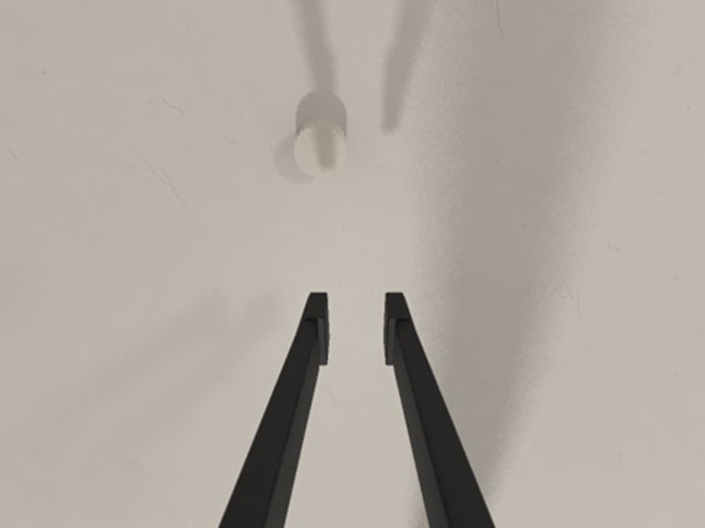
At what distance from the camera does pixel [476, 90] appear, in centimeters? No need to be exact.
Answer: 18
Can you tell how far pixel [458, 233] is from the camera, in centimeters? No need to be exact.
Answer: 22
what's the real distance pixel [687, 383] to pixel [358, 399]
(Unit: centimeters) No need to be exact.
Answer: 23
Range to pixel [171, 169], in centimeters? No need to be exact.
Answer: 20
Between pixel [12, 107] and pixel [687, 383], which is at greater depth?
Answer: pixel [687, 383]
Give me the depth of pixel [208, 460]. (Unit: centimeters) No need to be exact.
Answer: 31
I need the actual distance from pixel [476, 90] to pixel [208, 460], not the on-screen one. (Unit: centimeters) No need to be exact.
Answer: 31
